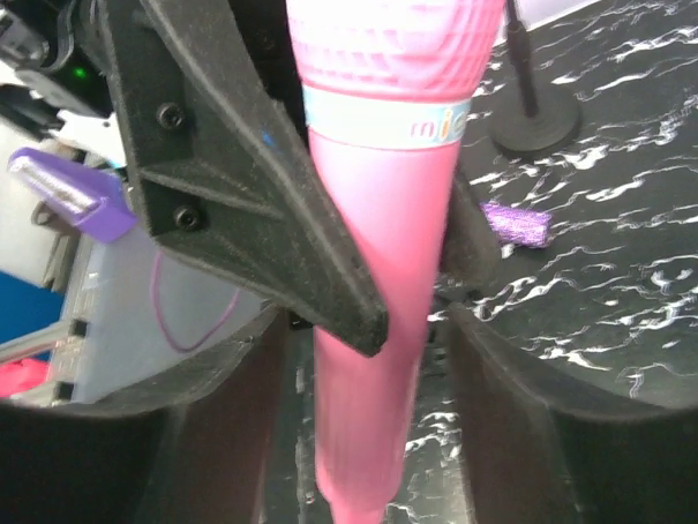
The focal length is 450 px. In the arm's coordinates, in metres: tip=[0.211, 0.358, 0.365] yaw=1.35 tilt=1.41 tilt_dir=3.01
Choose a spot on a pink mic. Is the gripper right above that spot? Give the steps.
Pink mic: at (393, 44)
Spot straight below the gripper: (365, 311)
Gap right in the picture ≈ 0.044 m
Gap up in the picture ≈ 0.012 m
Picture right, in the arm's axes = (cos(yaw), sin(yaw)) = (cos(1.35), sin(1.35)) = (0.219, 0.976)
Picture up, in the arm's axes = (-sin(yaw), cos(yaw)) = (-0.976, 0.219)
Move = gap right × picture right + gap up × picture up = 0.044 × (0.219, 0.976) + 0.012 × (-0.976, 0.219) = (-0.002, 0.046) m
Goal = tip + move = (0.211, 0.358) + (-0.002, 0.046) = (0.209, 0.404) m
Length of the move = √((-0.002)² + 0.046²) = 0.046 m
Lined up (within 0.02 m)? 0.046 ≥ 0.02, so no
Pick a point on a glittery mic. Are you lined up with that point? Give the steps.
Glittery mic: at (519, 226)
Spot straight below the gripper: (365, 311)
Gap right in the picture ≈ 0.030 m
Gap up in the picture ≈ 0.205 m
Picture right, in the arm's axes = (cos(yaw), sin(yaw)) = (cos(1.35), sin(1.35)) = (0.219, 0.976)
Picture up, in the arm's axes = (-sin(yaw), cos(yaw)) = (-0.976, 0.219)
Move = gap right × picture right + gap up × picture up = 0.030 × (0.219, 0.976) + 0.205 × (-0.976, 0.219) = (-0.194, 0.074) m
Goal = tip + move = (0.211, 0.358) + (-0.194, 0.074) = (0.017, 0.432) m
Length of the move = √((-0.194)² + 0.074²) = 0.208 m
Lined up (within 0.02 m)? 0.208 ≥ 0.02, so no
